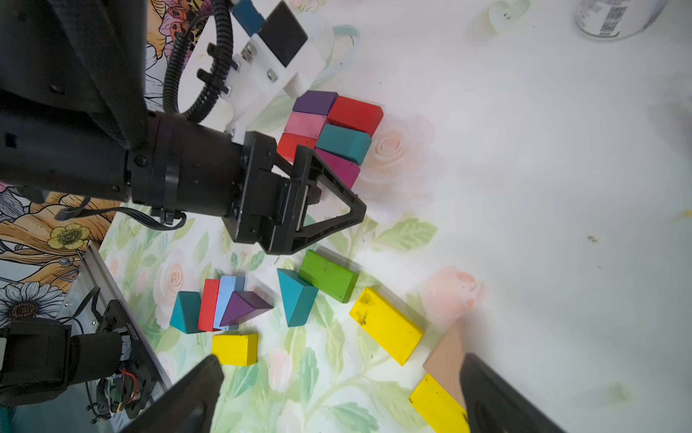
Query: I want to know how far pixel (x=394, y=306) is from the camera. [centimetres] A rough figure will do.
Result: I'd estimate 22 cm.
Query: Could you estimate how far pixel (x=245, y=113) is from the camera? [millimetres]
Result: Close to 177 mm.
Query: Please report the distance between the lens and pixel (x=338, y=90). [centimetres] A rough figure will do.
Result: Maybe 31 cm.
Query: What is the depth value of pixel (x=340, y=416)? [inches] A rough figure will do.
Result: 9 in or so.
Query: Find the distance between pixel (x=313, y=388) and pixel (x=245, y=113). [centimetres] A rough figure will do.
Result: I'd say 24 cm.
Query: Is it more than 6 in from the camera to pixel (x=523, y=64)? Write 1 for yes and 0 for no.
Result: 1
